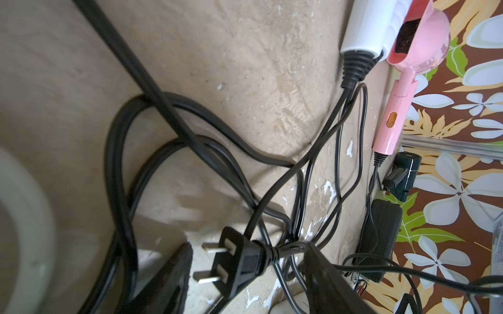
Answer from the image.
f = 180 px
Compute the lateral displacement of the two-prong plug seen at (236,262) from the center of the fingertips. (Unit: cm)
0.7 cm to the left

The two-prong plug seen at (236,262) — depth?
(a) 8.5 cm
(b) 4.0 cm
(a) 8.5 cm

